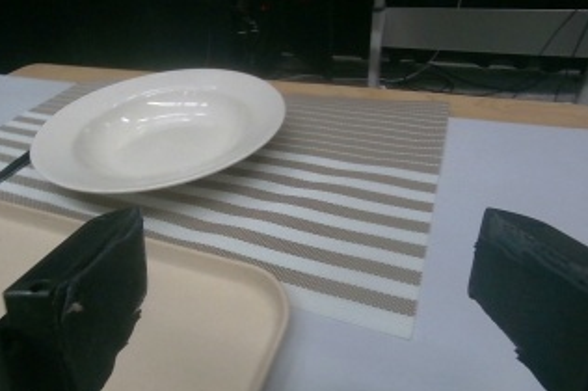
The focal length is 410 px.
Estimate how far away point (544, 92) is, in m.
1.704
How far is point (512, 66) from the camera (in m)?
1.891
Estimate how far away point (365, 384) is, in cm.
19.0
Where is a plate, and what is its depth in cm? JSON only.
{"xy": [159, 129], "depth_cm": 38.8}
